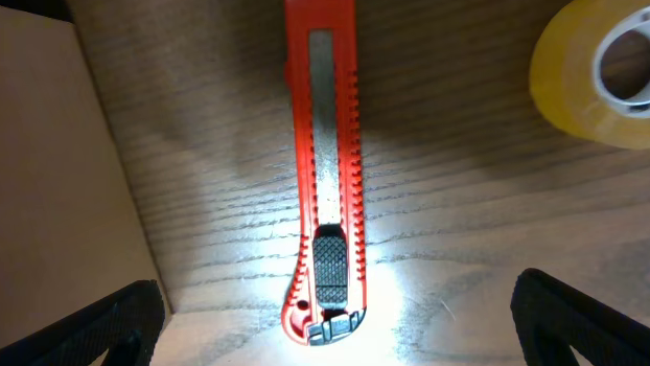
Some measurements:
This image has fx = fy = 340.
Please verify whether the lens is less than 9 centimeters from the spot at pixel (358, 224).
no

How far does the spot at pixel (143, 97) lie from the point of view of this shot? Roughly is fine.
14 centimeters

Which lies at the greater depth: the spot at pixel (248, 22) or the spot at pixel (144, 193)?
the spot at pixel (144, 193)

